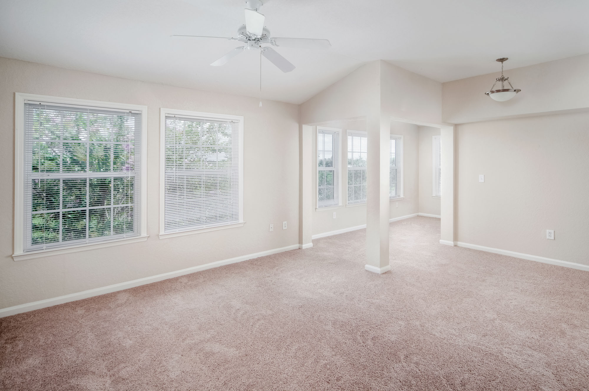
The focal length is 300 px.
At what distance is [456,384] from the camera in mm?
1892

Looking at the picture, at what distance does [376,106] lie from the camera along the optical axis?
3.75 metres

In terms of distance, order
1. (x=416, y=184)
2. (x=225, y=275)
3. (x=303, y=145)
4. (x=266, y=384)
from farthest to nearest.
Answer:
(x=416, y=184)
(x=303, y=145)
(x=225, y=275)
(x=266, y=384)

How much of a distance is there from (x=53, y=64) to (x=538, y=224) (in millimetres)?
6219

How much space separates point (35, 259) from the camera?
116 inches

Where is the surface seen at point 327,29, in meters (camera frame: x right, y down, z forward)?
(0.32, -1.60, 2.90)

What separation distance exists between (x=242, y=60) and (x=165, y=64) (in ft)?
2.71

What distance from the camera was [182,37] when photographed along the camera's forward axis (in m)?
2.82

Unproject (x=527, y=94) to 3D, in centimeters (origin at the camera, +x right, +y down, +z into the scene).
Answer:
(306, -133, 395)

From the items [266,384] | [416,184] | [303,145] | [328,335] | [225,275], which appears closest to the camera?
[266,384]

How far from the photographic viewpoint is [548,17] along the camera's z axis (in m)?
2.68

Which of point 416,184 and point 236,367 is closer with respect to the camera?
point 236,367

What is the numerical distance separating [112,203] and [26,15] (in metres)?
1.82

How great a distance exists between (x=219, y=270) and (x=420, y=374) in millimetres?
2762

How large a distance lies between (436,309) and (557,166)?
2.91m

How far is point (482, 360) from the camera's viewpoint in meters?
2.13

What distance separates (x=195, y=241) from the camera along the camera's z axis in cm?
397

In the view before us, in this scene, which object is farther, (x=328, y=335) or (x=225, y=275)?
(x=225, y=275)

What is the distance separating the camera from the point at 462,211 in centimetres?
509

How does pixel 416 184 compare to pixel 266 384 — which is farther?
pixel 416 184

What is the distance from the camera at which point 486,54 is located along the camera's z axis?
139 inches

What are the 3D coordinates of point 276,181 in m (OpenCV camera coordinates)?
(-0.28, -0.22, 4.77)

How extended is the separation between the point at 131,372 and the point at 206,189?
239 cm
